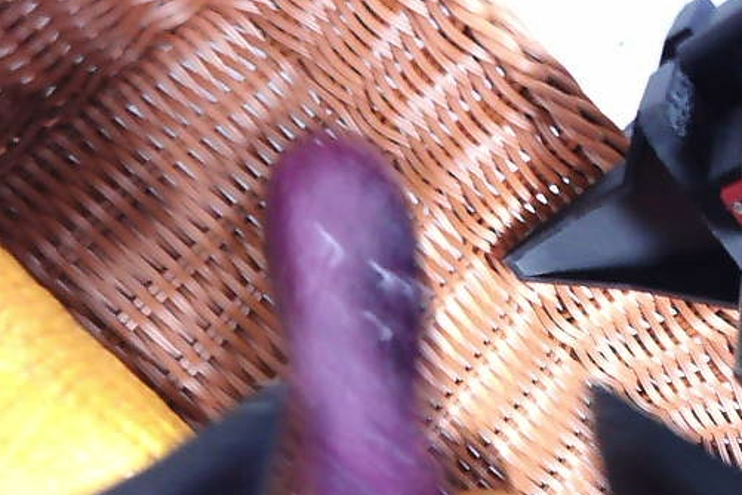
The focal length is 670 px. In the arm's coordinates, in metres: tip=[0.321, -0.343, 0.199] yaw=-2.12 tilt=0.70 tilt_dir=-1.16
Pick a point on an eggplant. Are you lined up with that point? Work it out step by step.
Eggplant: at (345, 354)
Going straight down, the gripper lands at: (432, 403)
Offset right in the image ≈ -0.019 m
Offset up in the image ≈ 0.010 m
Image right, in the arm's axes = (cos(yaw), sin(yaw)) = (cos(-2.12), sin(-2.12)) = (-0.522, -0.853)
Image up, in the arm's axes = (-sin(yaw), cos(yaw)) = (0.853, -0.522)
Move = offset right * image right + offset up * image up = -0.019 * (-0.522, -0.853) + 0.010 * (0.853, -0.522) = (0.018, 0.011) m
Goal = tip + move = (0.321, -0.343) + (0.018, 0.011) = (0.339, -0.332) m
Length of the move = sqrt(0.018^2 + 0.011^2) = 0.021 m
Lined up (within 0.02 m)? 0.021 >= 0.02, so no
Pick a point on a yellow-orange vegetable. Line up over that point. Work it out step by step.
Yellow-orange vegetable: at (39, 400)
Going straight down, the gripper lands at: (432, 403)
Offset right in the image ≈ -0.074 m
Offset up in the image ≈ 0.002 m
Image right, in the arm's axes = (cos(yaw), sin(yaw)) = (cos(-2.12), sin(-2.12)) = (-0.522, -0.853)
Image up, in the arm's axes = (-sin(yaw), cos(yaw)) = (0.853, -0.522)
Move = offset right * image right + offset up * image up = -0.074 * (-0.522, -0.853) + 0.002 * (0.853, -0.522) = (0.040, 0.062) m
Goal = tip + move = (0.321, -0.343) + (0.040, 0.062) = (0.361, -0.281) m
Length of the move = sqrt(0.040^2 + 0.062^2) = 0.074 m
Lined up already (within 0.02 m)? 0.074 >= 0.02, so no
